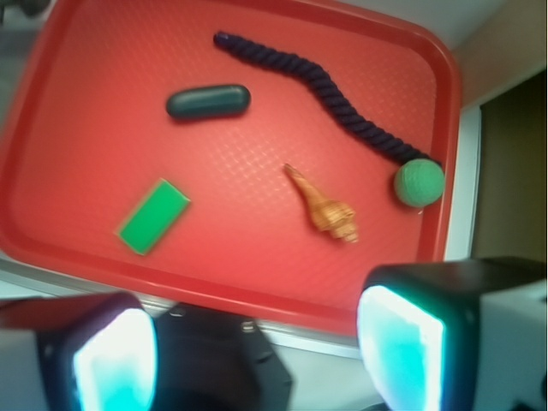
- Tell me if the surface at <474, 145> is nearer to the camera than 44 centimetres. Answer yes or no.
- Yes.
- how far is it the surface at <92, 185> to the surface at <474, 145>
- 37.2 centimetres.
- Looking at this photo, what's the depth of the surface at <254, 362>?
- 21.8 centimetres.
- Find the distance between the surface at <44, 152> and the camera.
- 24.0 centimetres.
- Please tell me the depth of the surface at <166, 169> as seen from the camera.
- 24.6 centimetres.
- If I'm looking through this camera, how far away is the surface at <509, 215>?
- 23.4 centimetres.
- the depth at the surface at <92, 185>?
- 24.0 centimetres.
